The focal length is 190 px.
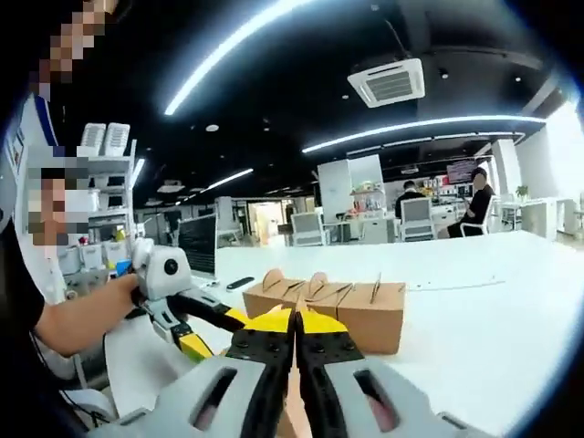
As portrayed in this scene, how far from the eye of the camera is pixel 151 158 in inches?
122.36

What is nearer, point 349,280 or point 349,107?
point 349,280

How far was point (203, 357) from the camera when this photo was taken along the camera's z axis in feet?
0.453

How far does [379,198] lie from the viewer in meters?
3.566

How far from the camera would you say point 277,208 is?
4.971m

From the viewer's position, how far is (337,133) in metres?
3.558

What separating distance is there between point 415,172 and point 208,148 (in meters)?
5.453

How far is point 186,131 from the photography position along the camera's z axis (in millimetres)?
2677

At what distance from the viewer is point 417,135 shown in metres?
3.616

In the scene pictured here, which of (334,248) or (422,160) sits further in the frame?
(422,160)

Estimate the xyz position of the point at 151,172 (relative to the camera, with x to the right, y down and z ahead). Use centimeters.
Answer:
(-351.4, -118.6, 364.6)

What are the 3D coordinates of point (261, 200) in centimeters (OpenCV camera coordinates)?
(-87.8, -53.1, 501.0)

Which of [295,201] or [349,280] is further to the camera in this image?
[295,201]

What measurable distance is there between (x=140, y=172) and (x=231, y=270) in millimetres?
4440

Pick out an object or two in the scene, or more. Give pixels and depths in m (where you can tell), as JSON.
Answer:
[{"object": "closed box", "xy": [342, 306], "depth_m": 0.251}, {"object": "table", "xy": [493, 301]}]

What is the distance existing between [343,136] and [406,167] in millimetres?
2593

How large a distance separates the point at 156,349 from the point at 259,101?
2880mm

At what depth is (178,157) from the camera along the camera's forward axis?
348.3cm
